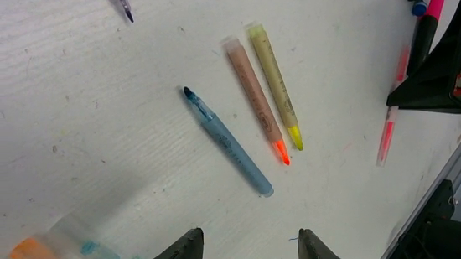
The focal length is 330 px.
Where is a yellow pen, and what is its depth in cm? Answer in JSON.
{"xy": [256, 31], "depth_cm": 23.5}
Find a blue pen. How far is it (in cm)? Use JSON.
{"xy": [211, 121], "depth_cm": 21.7}
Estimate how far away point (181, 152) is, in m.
0.21
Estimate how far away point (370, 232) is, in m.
0.39
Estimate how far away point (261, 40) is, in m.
0.23
